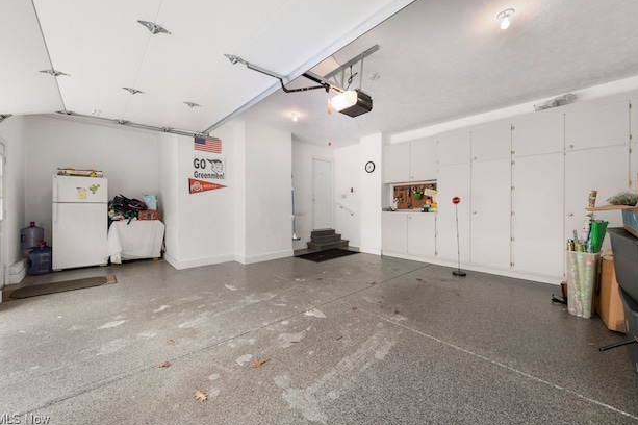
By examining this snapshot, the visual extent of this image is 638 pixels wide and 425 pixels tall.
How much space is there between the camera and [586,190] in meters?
3.57

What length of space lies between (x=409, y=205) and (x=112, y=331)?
589 centimetres

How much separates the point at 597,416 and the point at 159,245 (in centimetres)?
692

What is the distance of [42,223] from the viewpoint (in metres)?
5.28

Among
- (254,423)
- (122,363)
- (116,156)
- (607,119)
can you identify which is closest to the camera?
(254,423)

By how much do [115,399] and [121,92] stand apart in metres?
3.22

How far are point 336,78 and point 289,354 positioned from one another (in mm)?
3456

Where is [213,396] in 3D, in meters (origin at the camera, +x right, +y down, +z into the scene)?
(-0.69, 1.22, 1.65)

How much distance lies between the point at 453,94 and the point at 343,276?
11.7 ft

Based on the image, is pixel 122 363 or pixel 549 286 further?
pixel 549 286

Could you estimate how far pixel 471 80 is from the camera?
11.3ft

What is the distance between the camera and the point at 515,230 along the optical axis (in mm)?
4212

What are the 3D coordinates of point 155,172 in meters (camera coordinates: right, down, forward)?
(-4.30, -1.06, 6.52)

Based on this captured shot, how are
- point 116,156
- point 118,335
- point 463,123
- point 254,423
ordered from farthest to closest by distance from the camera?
point 116,156 > point 463,123 > point 118,335 > point 254,423

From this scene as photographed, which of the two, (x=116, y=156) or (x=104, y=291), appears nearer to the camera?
(x=104, y=291)

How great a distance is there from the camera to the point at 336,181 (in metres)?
7.93

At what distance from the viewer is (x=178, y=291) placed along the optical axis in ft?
12.1

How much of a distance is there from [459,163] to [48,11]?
5.72 metres

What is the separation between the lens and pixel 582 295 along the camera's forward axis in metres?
2.72

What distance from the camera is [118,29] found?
1.93m

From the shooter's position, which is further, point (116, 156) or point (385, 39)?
point (116, 156)

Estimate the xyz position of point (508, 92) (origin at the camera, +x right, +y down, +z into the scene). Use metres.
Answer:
(3.08, -1.95, 3.82)

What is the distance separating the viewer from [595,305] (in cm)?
279
